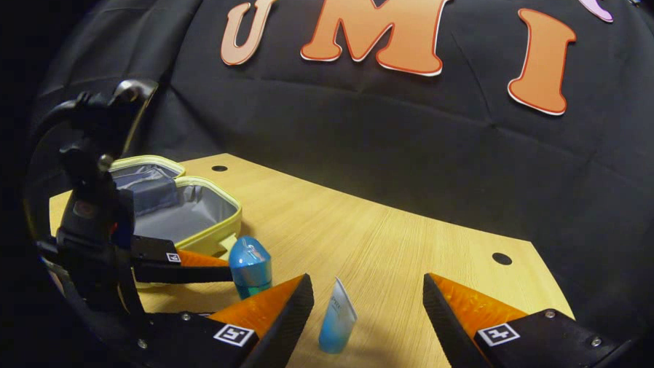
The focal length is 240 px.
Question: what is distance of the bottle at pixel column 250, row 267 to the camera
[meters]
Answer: 0.188m

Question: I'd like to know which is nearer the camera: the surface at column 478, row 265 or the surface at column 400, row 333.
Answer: the surface at column 400, row 333

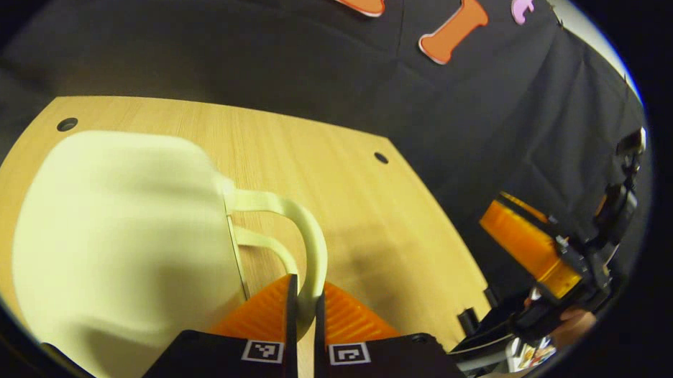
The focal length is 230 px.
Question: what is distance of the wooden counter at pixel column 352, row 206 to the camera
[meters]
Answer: 0.549m

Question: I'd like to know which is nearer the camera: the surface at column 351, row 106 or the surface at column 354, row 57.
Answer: the surface at column 354, row 57

